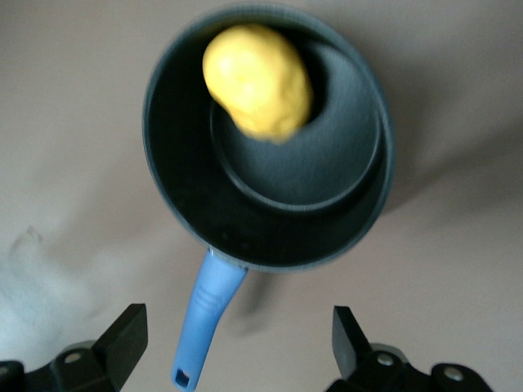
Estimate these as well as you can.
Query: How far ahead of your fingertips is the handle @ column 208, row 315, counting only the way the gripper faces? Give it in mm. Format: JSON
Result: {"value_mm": 118}
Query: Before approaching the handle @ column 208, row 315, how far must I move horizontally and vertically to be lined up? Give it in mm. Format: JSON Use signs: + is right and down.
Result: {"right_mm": -38, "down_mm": 62}
